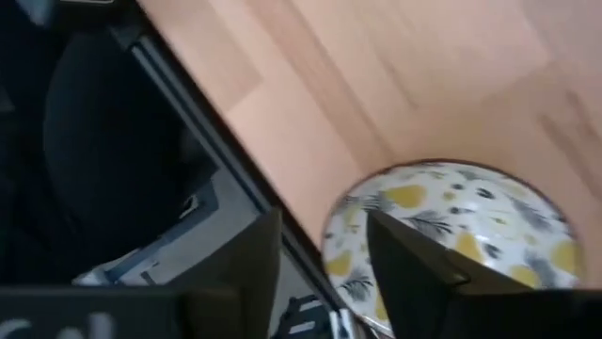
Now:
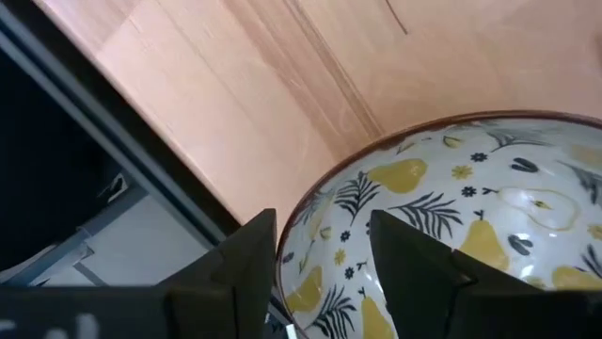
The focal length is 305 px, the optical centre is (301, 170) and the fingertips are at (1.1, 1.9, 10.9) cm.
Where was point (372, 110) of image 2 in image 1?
[387, 142]
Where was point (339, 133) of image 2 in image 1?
[362, 149]
